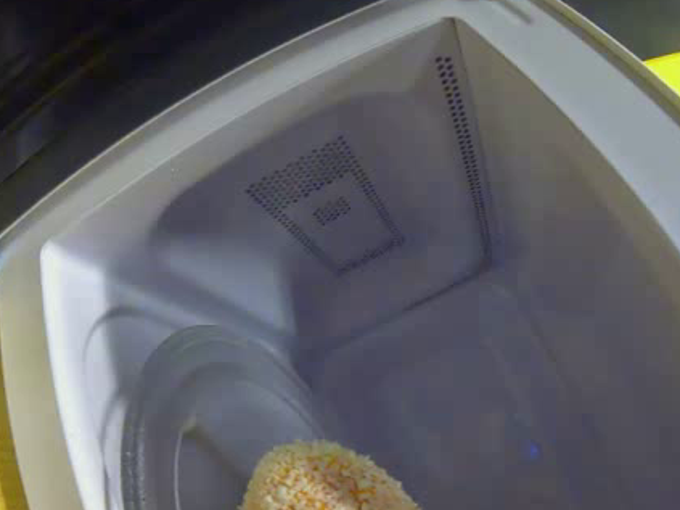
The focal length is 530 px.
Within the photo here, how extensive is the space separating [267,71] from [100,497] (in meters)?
0.16

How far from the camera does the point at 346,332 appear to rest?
0.35 meters

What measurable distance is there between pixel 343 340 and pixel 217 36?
0.26 metres

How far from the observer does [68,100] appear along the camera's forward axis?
14.3 centimetres

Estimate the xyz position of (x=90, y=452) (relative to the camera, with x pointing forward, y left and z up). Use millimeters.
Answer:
(134, 77, -65)

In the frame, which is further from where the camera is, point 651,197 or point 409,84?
point 409,84

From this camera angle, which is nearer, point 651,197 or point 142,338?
point 651,197

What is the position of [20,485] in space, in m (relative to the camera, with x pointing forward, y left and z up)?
(0.142, 0.116, -0.087)

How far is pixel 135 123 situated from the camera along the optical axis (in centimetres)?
15.7

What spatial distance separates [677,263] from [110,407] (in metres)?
0.17

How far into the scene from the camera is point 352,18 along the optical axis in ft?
0.53

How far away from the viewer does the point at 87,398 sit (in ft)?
0.48

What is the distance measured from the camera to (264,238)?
229mm

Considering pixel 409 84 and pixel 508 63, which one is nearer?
pixel 508 63

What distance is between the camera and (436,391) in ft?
1.13

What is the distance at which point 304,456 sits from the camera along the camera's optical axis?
0.13 m

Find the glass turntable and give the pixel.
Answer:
(180, 428)

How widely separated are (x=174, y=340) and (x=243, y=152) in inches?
3.73
